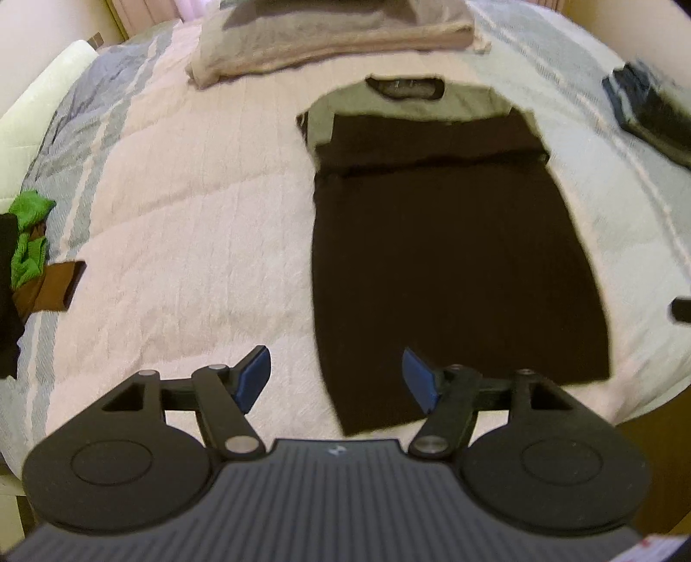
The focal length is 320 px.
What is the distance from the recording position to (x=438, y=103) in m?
0.497

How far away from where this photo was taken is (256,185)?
45.7cm

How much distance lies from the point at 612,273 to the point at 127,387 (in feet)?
1.743

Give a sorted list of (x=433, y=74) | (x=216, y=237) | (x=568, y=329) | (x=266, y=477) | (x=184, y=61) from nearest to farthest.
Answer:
(x=266, y=477) < (x=568, y=329) < (x=216, y=237) < (x=433, y=74) < (x=184, y=61)

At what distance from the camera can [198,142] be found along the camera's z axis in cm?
51.6

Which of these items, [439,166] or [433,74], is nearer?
[439,166]

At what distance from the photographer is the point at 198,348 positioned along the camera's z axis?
35.7 centimetres

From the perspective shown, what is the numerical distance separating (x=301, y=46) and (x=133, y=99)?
47.6 centimetres

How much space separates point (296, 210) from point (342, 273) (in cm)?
11.8

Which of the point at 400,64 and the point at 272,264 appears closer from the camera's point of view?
the point at 272,264

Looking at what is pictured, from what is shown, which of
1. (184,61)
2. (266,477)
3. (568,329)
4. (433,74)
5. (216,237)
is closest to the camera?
(266,477)

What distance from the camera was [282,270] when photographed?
0.391m

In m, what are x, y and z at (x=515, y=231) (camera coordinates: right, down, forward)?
(0.230, -0.074, 0.381)

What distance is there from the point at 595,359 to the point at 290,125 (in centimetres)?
58.9

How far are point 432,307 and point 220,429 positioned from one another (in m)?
0.314

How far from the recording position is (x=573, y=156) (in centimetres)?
43.5

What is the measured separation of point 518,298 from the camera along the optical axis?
0.347 metres

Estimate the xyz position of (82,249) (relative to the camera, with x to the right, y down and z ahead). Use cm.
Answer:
(-48.0, -7.0, 44.7)

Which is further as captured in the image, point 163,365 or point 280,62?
point 280,62

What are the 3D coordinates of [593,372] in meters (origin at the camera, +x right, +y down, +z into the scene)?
(0.310, 0.106, 0.299)

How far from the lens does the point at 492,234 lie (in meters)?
0.383

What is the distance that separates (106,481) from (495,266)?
0.405m

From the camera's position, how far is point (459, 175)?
0.424 metres
